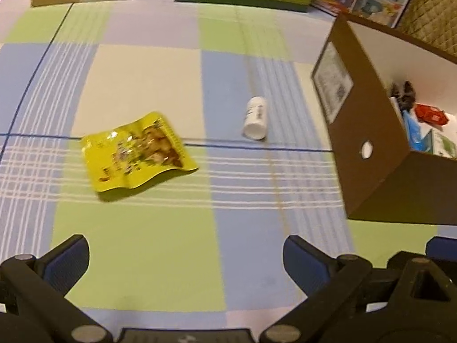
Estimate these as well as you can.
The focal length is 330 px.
Leave the leftmost of the two items and take the other. Which one gets taken, the worktop near (151, 267) or the small white bottle near (256, 118)? The small white bottle.
Scanning the image like a line of Arabic text, which would you come to first, the yellow snack packet near (138, 152) or the small white bottle near (256, 118)? The small white bottle.
Plotting raw top-origin pixel (x, y) centers on a standard y-up chart, which point sits nearer the chart's top, the worktop near (151, 267) or the yellow snack packet near (138, 152)? The worktop.
